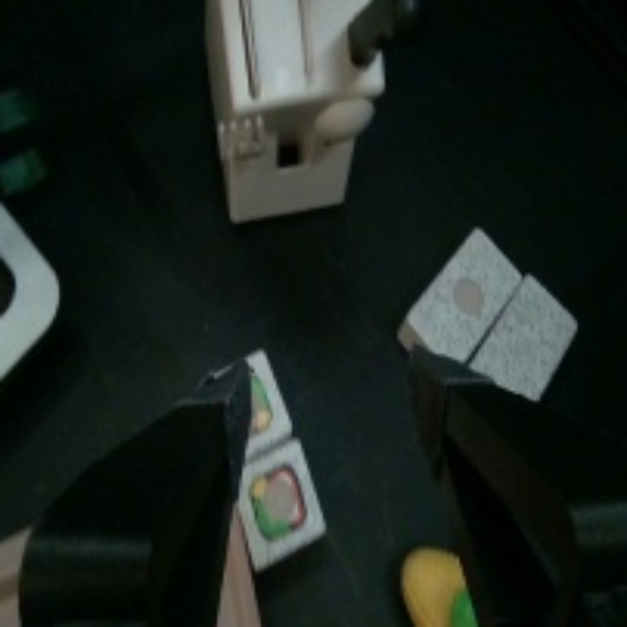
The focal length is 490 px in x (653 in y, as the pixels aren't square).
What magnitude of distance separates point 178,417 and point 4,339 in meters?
0.181

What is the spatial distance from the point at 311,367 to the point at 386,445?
5.4 cm

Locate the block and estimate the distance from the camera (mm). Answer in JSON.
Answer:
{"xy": [287, 76], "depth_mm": 225}

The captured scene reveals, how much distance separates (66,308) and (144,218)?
6.2 centimetres

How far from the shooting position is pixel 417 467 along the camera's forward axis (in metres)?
0.272

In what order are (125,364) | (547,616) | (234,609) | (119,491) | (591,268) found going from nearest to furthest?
(119,491) < (547,616) < (234,609) < (125,364) < (591,268)

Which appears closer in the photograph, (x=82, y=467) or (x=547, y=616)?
(x=547, y=616)

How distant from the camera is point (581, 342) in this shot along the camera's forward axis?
12.12 inches

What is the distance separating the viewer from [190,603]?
104 mm

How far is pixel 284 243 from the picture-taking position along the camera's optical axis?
31.1 cm

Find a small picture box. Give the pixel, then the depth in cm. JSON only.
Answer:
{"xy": [277, 498], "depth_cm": 23.7}

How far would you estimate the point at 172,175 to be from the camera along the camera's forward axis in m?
0.319

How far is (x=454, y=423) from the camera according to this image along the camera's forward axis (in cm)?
11.6

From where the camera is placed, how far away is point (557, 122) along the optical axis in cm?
36.8

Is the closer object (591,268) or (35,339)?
(35,339)

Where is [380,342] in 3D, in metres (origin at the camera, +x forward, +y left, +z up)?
(0.294, -0.040, -0.013)

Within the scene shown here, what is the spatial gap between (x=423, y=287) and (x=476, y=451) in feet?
0.691

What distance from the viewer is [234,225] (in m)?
0.311

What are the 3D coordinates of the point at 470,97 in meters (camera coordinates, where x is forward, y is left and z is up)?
(0.367, -0.116, 0.120)
